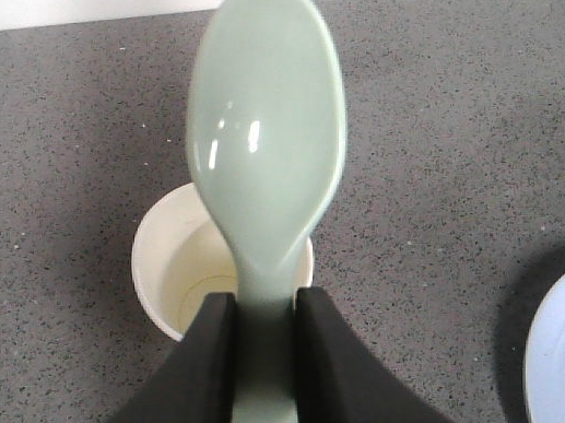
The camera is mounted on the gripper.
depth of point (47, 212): 0.390 m
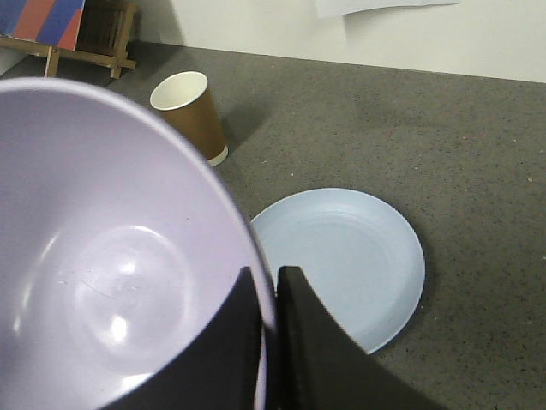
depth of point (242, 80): 0.809 m
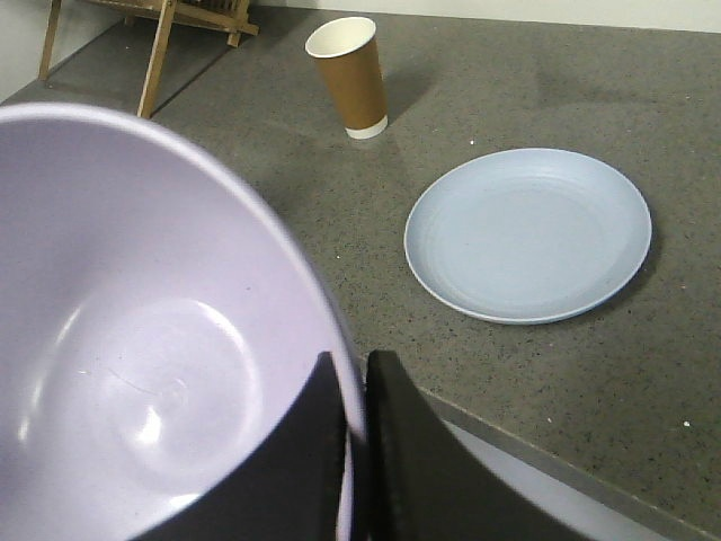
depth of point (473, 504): 0.065 m
